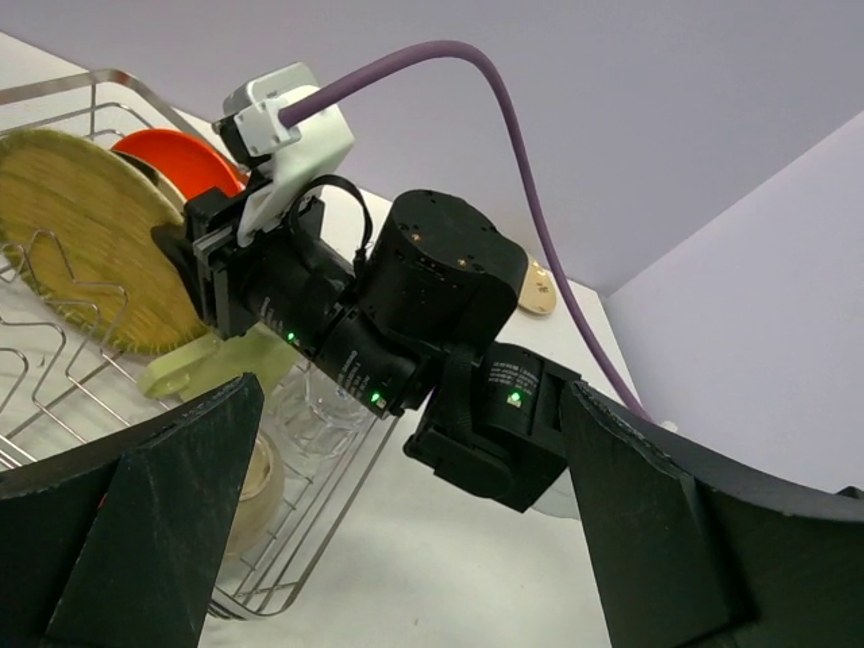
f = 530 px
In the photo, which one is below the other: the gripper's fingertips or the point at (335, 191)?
The gripper's fingertips

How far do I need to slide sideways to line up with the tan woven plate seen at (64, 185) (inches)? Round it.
left: 10

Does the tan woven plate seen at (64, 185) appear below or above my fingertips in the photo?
Above

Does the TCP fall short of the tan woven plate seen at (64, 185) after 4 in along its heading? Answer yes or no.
Yes

